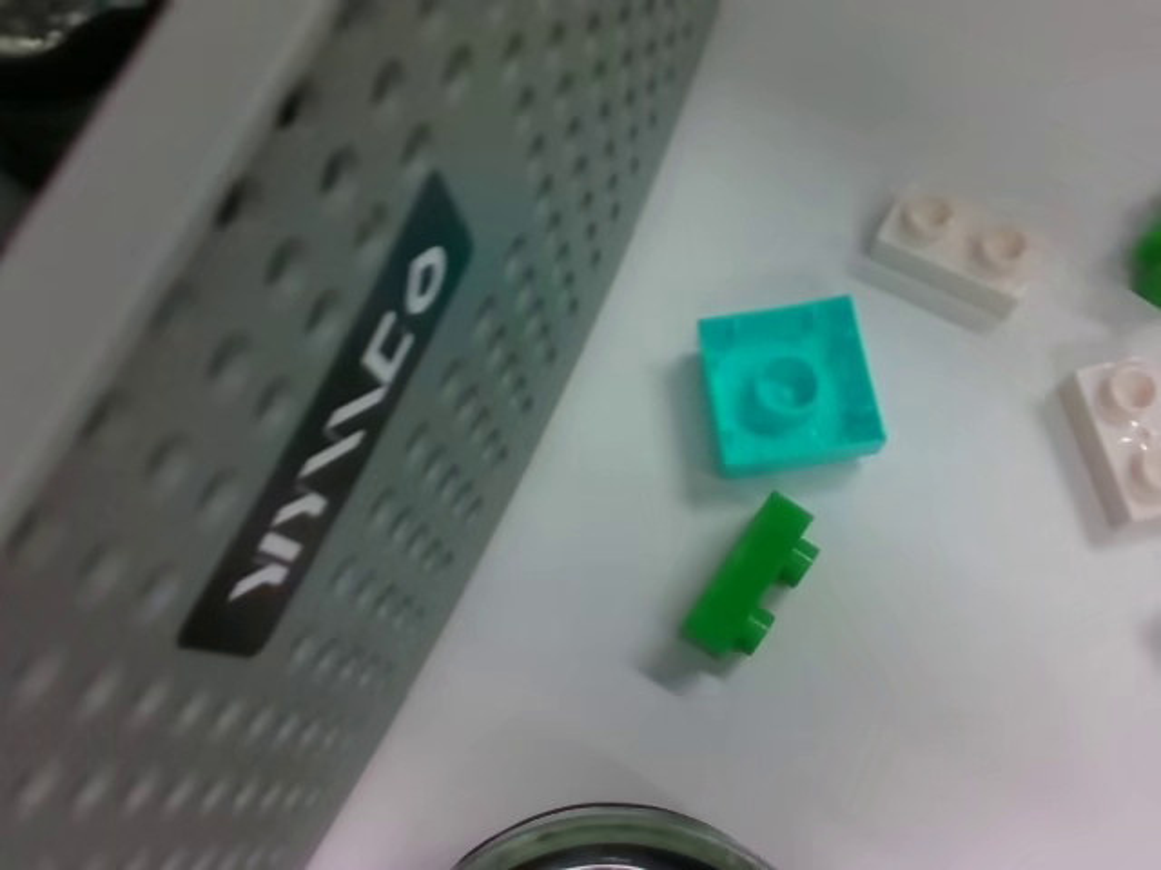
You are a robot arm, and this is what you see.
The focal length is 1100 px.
(1) In screen terms, is the cyan block @ (788, 376) up or down from the green block @ (728, 620)?
Solution: Up
(2) The cyan block @ (788, 376) narrower than 1.4 cm?
Solution: Nope
(3) Centring the cyan block @ (788, 376) horizontally in the frame: does it need to travel right or left?
Solution: Left
